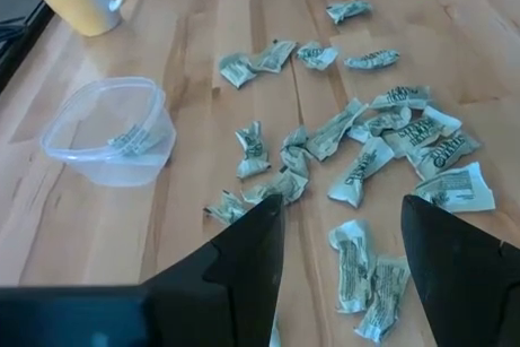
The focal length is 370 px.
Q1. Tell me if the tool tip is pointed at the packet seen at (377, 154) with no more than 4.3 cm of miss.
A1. no

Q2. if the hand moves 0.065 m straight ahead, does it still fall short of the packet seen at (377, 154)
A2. yes

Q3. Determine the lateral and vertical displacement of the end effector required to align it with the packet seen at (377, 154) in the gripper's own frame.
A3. 3.9 cm right / 4.3 cm down

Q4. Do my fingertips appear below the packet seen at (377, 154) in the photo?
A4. yes

